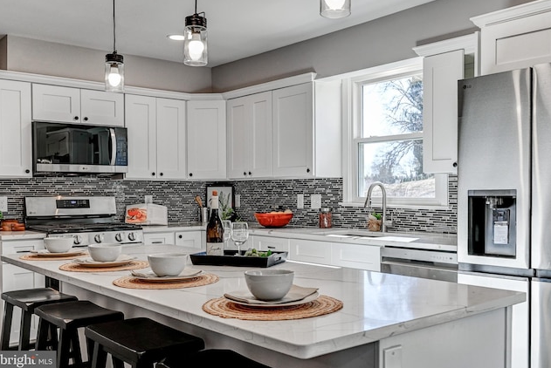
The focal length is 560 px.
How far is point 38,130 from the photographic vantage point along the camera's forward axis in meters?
4.73

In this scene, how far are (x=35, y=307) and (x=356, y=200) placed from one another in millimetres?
2899

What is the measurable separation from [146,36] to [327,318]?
4034 millimetres

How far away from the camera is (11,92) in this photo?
4.67m

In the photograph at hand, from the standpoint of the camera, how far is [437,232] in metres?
4.18

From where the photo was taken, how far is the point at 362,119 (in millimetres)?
4872

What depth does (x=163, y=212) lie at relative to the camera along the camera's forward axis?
5.65 meters

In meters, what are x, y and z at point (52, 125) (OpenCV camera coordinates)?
(-1.91, -0.51, 4.80)

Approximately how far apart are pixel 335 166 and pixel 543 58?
217cm

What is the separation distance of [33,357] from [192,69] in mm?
4001

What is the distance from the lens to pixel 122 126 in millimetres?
5292

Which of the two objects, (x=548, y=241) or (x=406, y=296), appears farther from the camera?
(x=548, y=241)

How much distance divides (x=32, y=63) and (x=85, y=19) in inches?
33.8

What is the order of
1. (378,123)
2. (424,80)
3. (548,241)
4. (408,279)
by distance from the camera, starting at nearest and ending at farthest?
(408,279), (548,241), (424,80), (378,123)

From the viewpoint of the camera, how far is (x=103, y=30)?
4.70 m

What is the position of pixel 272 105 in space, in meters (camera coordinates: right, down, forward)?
(-0.03, -0.73, 5.17)

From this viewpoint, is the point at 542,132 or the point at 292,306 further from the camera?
the point at 542,132

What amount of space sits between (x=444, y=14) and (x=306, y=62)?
144 centimetres

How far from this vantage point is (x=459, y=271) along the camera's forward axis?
10.5ft

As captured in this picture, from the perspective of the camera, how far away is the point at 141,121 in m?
5.41

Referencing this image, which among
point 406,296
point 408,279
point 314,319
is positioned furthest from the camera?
point 408,279

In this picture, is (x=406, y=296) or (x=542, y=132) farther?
(x=542, y=132)

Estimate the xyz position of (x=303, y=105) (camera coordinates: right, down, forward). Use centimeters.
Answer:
(24, -68, 486)
